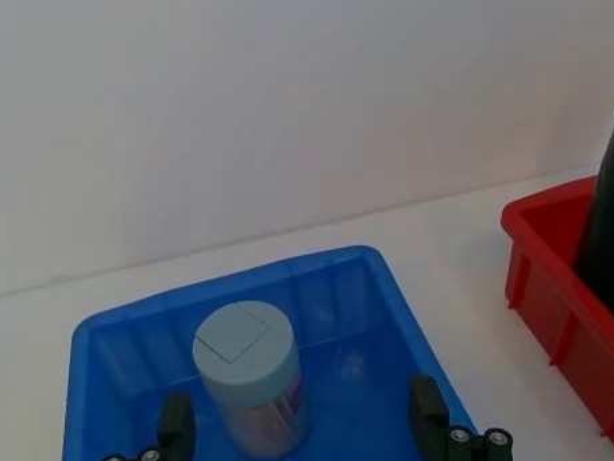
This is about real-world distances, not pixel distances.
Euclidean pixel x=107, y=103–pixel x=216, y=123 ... 3 in
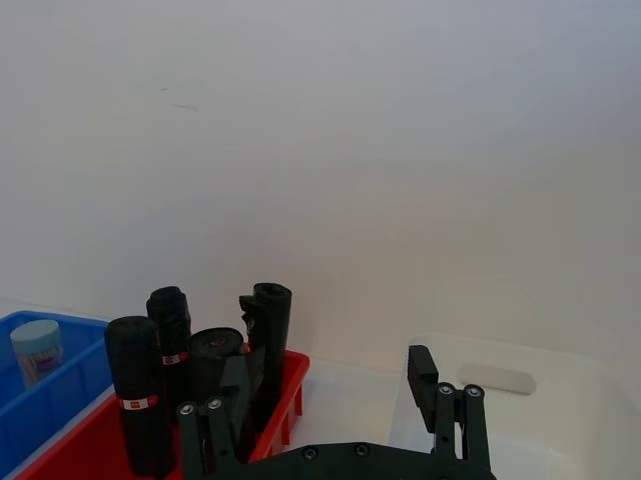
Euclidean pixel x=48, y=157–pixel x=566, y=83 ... 28 in
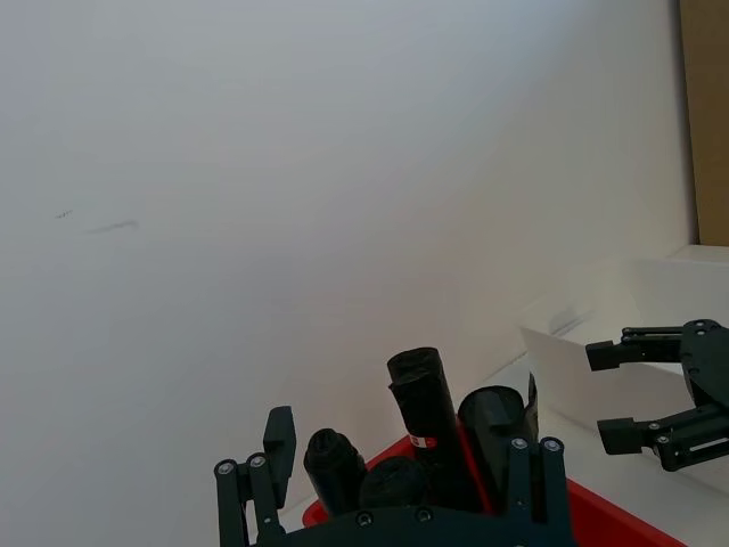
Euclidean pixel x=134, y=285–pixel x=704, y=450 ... 17 in
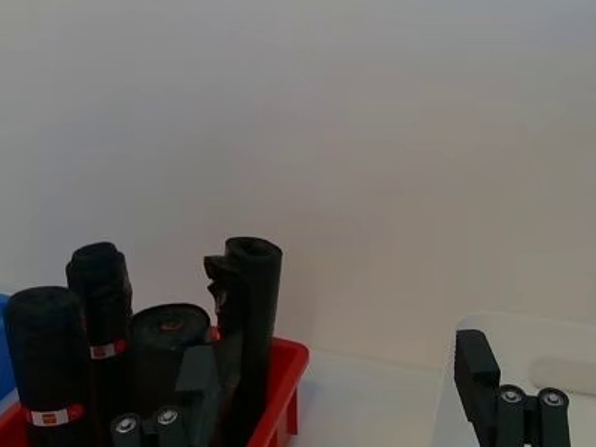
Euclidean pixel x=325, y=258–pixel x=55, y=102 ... 12 in
